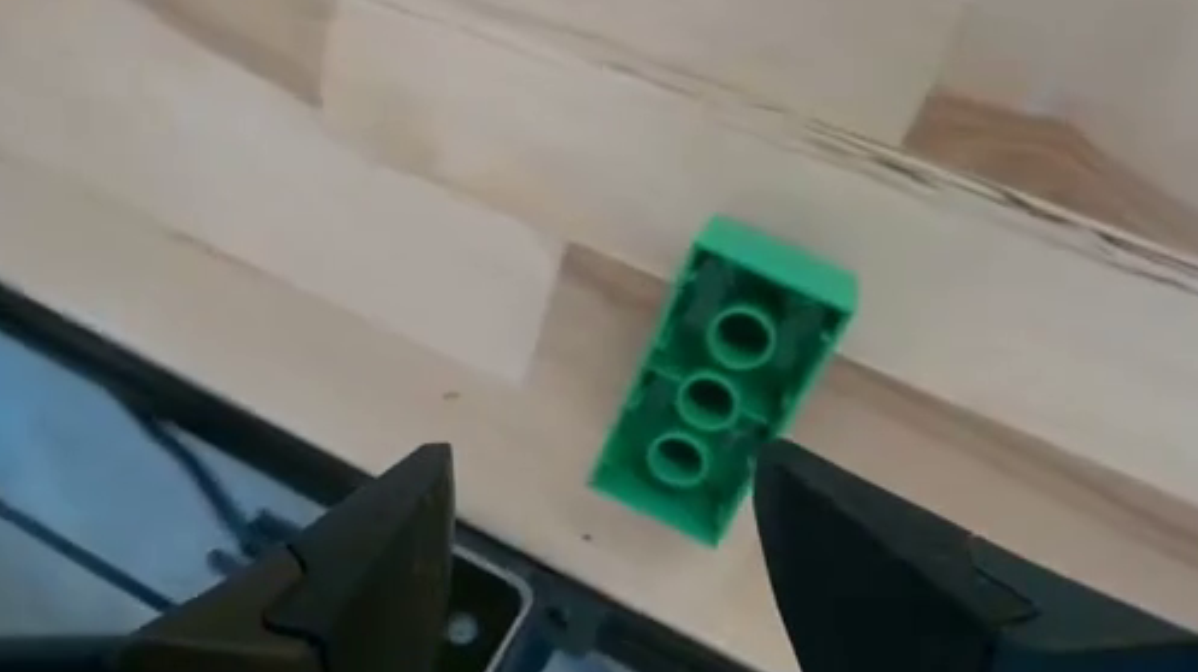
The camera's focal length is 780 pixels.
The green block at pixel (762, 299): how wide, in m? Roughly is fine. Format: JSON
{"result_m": 0.03}
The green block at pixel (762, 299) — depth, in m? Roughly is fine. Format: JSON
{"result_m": 0.15}
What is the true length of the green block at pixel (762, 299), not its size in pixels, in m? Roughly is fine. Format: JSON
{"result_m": 0.06}
